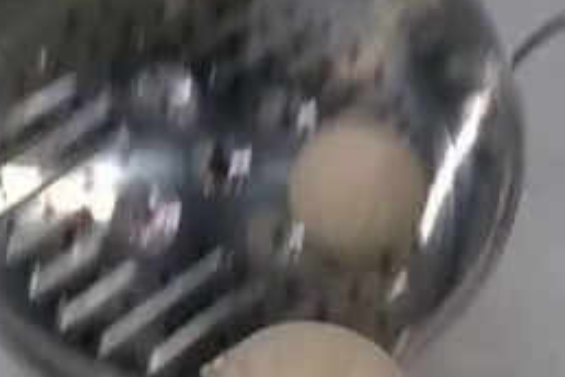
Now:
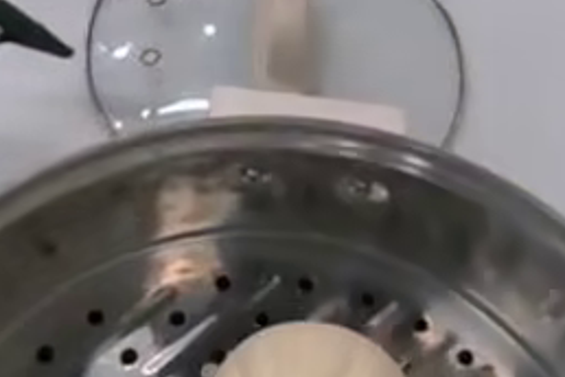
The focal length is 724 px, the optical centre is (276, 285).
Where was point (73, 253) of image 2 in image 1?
out of view
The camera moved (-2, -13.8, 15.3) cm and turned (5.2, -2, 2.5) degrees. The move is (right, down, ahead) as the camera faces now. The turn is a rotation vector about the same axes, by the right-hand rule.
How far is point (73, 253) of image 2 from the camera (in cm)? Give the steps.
In image 1: out of view, so can't triangulate
Depth ≈ 27.5 cm
